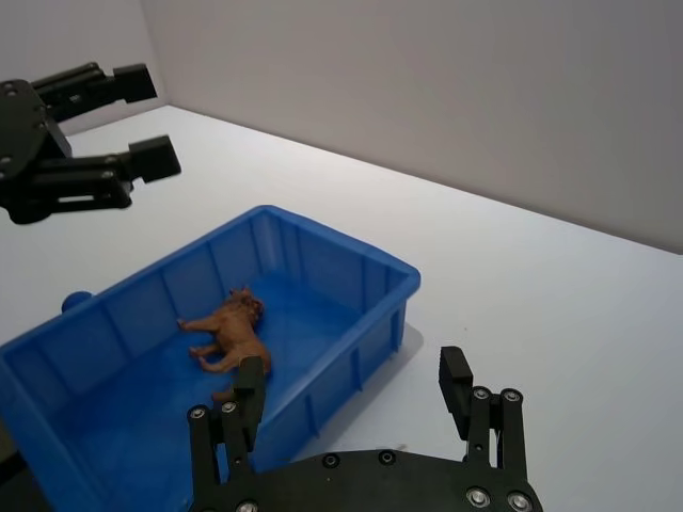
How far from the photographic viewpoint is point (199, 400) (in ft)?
1.024

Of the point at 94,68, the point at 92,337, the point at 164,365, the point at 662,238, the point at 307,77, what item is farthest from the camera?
the point at 307,77

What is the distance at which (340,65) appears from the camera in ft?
1.909

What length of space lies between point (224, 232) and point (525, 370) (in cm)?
27.2

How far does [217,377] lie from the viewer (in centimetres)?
32.8

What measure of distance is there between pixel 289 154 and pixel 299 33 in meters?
0.172

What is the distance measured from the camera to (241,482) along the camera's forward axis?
0.349 feet

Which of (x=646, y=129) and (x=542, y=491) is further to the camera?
(x=646, y=129)

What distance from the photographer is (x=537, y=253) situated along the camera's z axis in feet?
1.434

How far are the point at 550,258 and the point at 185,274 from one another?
354mm

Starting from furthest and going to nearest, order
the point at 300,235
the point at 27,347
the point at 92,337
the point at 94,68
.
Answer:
the point at 300,235
the point at 92,337
the point at 27,347
the point at 94,68

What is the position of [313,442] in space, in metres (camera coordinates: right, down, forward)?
(-0.018, 0.127, 0.285)

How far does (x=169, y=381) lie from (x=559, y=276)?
36.4 cm

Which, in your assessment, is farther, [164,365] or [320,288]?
[320,288]

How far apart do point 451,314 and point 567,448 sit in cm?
13.6

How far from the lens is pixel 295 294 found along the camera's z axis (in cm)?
39.8

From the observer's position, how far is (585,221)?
47.5 cm

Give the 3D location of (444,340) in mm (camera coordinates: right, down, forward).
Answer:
(88, 71, 351)

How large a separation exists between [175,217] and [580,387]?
466 mm

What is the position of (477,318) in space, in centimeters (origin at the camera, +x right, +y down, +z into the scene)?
(12.2, 5.5, 36.9)

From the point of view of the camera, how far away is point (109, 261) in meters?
0.459

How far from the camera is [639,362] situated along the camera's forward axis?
0.322 metres
